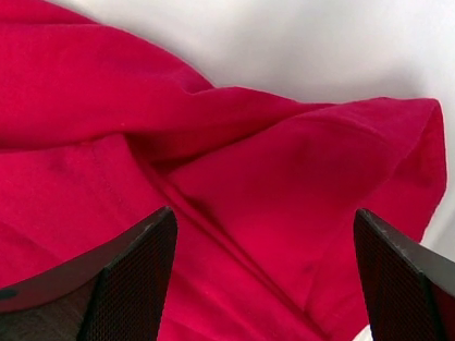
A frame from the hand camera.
Input: How far apart are the fingertips and the red cloth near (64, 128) (centimetres)?
Output: 10.5
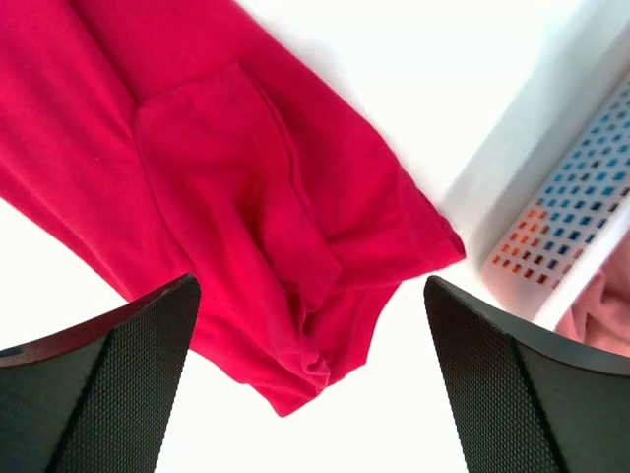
Input: How far apart are the fingertips and the red cloth near (171, 143) (centimetres)?
Output: 13.1
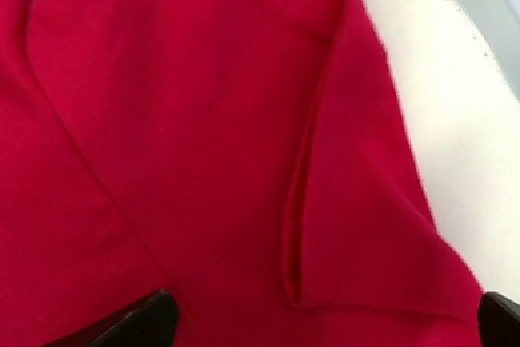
Input: How far apart are the fingertips and the red cloth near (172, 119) (centimetres)?
Output: 6.7
